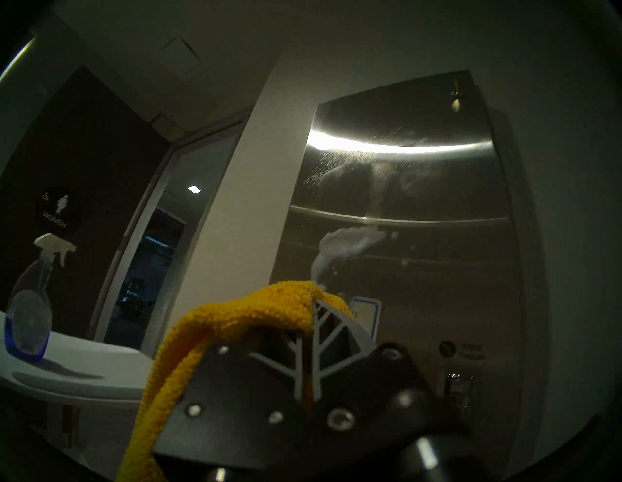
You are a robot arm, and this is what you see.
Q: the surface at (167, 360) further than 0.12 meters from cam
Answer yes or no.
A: No.
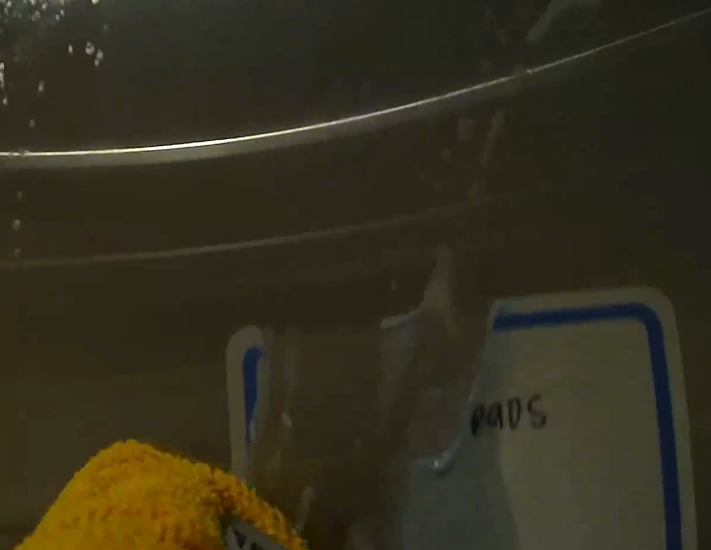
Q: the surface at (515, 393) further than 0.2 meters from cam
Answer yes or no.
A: No.
